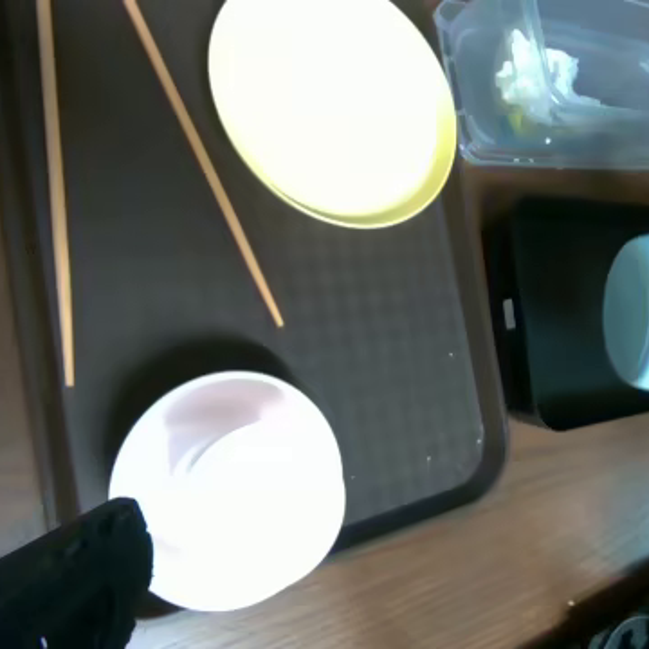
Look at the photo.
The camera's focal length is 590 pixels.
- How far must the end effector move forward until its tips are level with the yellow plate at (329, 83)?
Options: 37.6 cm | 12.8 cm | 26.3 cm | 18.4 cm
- 37.6 cm
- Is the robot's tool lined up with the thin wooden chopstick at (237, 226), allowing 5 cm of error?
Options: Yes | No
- No
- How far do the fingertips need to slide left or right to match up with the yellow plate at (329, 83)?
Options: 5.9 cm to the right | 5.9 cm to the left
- 5.9 cm to the left
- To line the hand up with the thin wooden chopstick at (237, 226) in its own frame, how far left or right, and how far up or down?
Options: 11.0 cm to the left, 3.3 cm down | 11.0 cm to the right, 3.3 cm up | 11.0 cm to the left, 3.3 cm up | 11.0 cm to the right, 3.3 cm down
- 11.0 cm to the left, 3.3 cm down
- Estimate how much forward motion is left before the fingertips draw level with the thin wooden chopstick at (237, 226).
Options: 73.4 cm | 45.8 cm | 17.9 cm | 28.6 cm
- 28.6 cm
